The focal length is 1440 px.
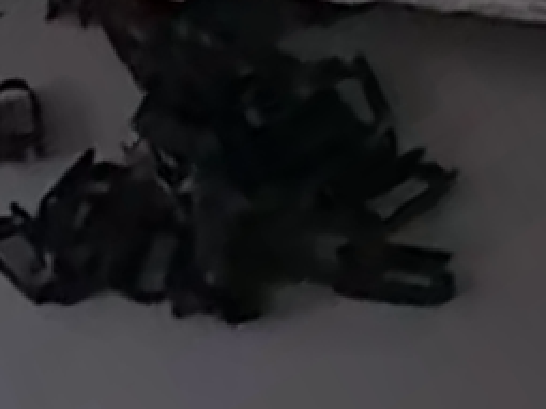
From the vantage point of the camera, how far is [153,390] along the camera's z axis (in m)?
0.526

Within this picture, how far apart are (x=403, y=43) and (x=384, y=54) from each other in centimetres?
1.0

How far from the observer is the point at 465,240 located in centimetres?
59.2

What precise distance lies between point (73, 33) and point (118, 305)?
0.178 m

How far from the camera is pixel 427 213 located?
59.6 centimetres

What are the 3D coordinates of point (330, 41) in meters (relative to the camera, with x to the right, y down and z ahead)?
(0.026, -0.074, 0.656)

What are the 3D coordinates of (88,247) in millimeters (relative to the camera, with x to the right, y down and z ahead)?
(-74, 17, 574)

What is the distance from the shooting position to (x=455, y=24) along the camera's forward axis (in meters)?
0.660

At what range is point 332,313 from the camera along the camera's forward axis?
22.07 inches

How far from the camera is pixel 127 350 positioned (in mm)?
540

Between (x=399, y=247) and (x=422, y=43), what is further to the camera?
(x=422, y=43)

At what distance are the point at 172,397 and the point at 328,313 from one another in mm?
73

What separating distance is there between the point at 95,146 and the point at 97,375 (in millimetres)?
125

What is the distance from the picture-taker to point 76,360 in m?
0.533

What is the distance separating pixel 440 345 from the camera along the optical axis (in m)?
0.567

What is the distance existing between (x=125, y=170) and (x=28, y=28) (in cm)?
12.1

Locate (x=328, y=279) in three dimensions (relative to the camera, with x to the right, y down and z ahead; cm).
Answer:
(2.2, 3.0, 57.3)

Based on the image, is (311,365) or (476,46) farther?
(476,46)

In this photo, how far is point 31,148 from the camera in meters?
0.615

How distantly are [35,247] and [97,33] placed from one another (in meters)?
0.146
